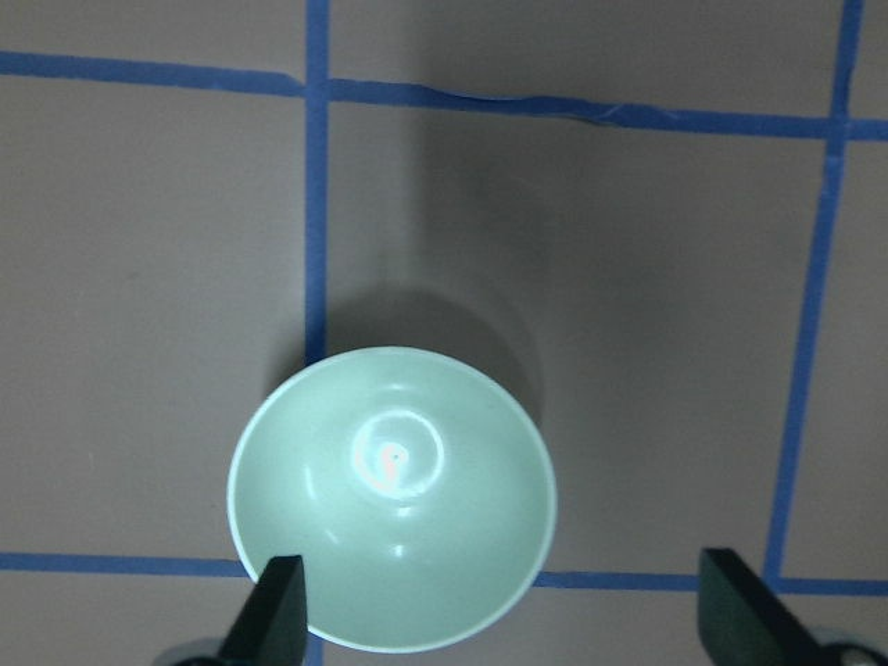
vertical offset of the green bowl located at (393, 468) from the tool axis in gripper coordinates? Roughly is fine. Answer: Down: 2 centimeters
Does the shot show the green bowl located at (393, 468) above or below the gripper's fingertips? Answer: Above
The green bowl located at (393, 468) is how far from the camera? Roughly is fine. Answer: 31 centimeters
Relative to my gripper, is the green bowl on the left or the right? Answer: Left
